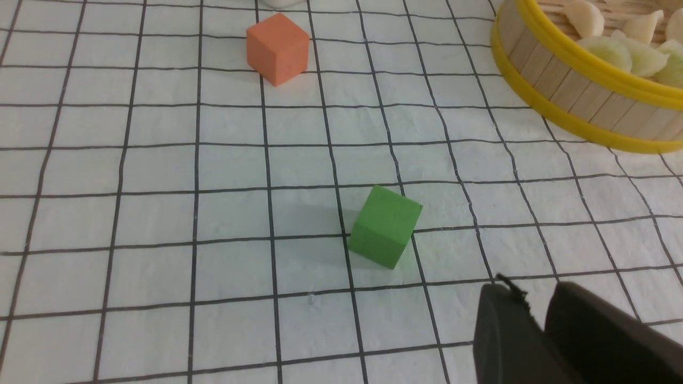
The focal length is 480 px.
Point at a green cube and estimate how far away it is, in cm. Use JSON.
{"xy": [382, 230], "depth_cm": 29.3}
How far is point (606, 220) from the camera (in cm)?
37.8
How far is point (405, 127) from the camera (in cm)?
39.3
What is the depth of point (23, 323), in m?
0.27
